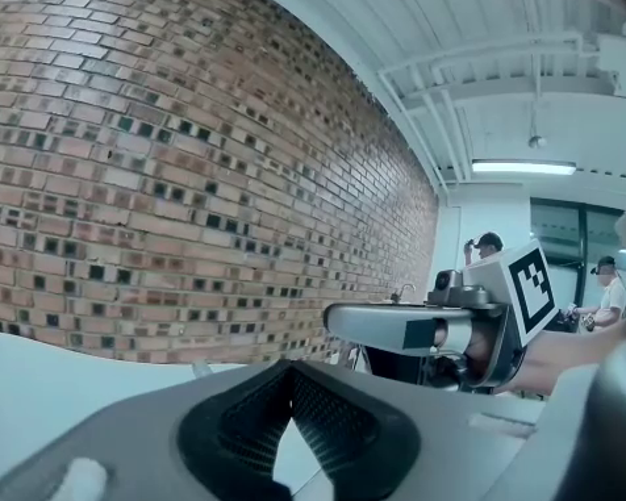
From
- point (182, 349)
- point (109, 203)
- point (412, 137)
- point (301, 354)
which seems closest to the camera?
point (109, 203)

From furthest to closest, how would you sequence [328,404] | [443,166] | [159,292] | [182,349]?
1. [443,166]
2. [182,349]
3. [159,292]
4. [328,404]

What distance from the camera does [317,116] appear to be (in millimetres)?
971

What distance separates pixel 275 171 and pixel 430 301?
803 mm

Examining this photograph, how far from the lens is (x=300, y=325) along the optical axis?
3.368 ft

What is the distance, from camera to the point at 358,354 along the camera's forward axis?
4.953 ft

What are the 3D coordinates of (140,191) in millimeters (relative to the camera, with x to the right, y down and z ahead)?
(-527, -195, 472)

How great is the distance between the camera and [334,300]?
47.86 inches

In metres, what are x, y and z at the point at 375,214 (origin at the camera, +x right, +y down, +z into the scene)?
(0.462, -0.263, 1.455)

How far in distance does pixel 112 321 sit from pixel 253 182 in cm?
72.2

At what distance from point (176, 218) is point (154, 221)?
7.4cm

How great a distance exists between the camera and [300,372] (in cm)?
9.0

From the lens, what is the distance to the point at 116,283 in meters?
0.437

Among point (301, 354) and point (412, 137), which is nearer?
point (301, 354)

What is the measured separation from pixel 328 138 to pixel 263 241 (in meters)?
0.689

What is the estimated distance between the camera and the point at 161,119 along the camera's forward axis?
48.0 centimetres

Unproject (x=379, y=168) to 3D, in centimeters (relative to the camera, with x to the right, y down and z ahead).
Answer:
(51.1, -61.9, 145.6)

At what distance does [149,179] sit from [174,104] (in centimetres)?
28.5

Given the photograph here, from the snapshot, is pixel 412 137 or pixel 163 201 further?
pixel 412 137

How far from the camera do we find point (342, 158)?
1139 millimetres

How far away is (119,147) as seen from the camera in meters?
0.404

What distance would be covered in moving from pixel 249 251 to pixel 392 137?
1622 millimetres
